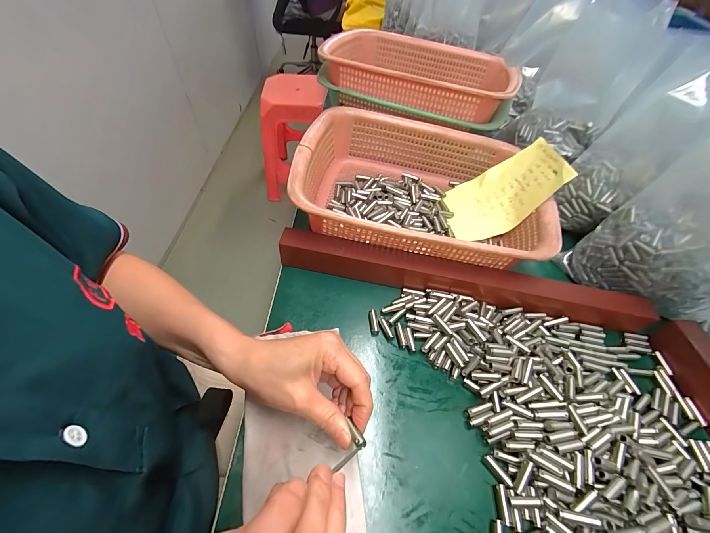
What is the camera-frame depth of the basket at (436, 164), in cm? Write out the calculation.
Opposite edges: (291, 163), (559, 217)
Real size parallel to the image plane: about 34.6 cm
Apparent size = sqrt((559 - 291)^2 + (217 - 163)^2) = 273 px
Focal length: about 310 px
Depth = focal length * real size / apparent size = 310 * 34.6 / 273 = 39.3 cm
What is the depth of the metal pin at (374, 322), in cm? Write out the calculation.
Opposite edges: (371, 309), (375, 335)
Real size parallel to the image plane: about 2.7 cm
Apparent size = sqrt((375 - 371)^2 + (335 - 309)^2) = 26 px
Depth = focal length * real size / apparent size = 310 * 2.7 / 26 = 32.2 cm
